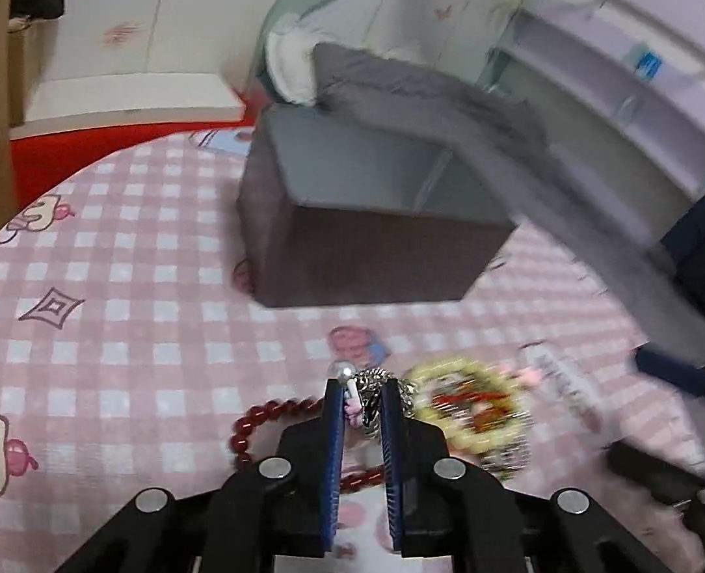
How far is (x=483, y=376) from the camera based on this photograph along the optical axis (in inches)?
8.16

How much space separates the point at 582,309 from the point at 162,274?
13.01 inches

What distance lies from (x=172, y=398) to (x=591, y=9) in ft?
6.606

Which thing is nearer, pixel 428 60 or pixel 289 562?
pixel 289 562

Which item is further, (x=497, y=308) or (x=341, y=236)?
(x=497, y=308)

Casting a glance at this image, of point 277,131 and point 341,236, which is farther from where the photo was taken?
point 277,131

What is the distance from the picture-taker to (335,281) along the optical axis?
0.658 ft

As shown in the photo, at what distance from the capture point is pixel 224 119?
40.52 inches

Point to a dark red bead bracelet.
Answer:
(256, 430)

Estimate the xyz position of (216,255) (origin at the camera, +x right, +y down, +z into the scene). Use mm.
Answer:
(-74, -17, 210)

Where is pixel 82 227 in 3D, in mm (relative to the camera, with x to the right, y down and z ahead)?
(-150, -33, 185)

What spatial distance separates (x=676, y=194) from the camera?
1.118 m

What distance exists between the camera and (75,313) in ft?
0.500

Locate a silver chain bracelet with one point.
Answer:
(370, 404)

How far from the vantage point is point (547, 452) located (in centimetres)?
19.5

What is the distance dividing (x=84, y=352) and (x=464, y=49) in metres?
1.906

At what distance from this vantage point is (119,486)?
115 mm

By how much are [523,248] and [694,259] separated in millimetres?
1130

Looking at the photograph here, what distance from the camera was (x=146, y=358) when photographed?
155 millimetres
